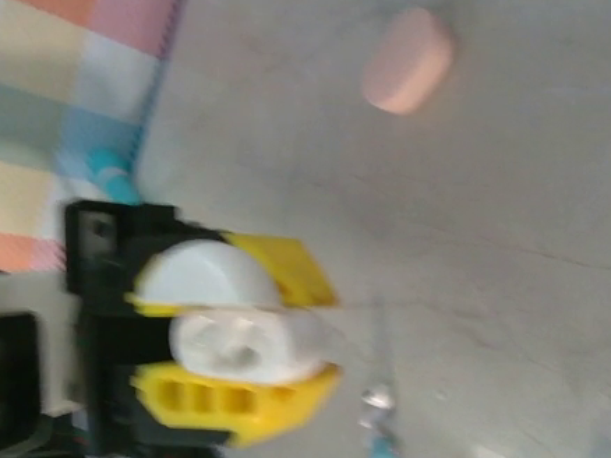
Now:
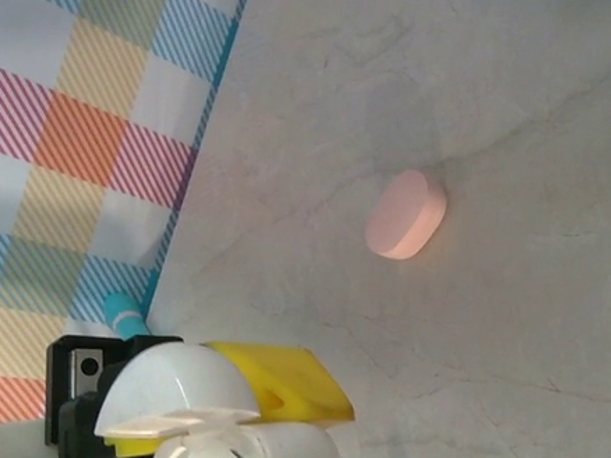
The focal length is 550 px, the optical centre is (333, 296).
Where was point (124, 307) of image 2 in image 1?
[110, 165]
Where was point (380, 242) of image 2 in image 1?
[378, 93]
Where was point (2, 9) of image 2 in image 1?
out of view
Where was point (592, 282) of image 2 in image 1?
[601, 140]
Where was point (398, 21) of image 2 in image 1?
out of view
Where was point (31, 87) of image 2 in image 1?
out of view
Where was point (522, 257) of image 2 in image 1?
[529, 112]
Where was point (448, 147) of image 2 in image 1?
out of view
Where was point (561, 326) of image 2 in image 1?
[562, 187]
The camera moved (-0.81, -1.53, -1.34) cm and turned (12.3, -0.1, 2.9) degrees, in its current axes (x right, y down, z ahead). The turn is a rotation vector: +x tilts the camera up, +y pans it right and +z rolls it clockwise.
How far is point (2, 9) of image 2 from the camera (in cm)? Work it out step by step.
In image 1: out of view, so can't triangulate
Estimated depth ~ 57.8 cm
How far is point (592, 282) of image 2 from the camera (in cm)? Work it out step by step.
In image 1: (601, 140)
Lens distortion: small
Without the rotation = (601, 140) rotated by (-12.3, 0.1, -2.9) degrees = (587, 249)
Parallax in y = 249 - 282 = -33 px
Pixels from centre = 249 - 296 = -47 px
Depth = (focal length * move down - pixels from centre * move ahead) / parallax = (550 * (-1.53) - (-47) * (-1.34)) / (-33) = (-841.5 - 62.98) / (-33) = -904.48 / (-33) = 27.4 cm
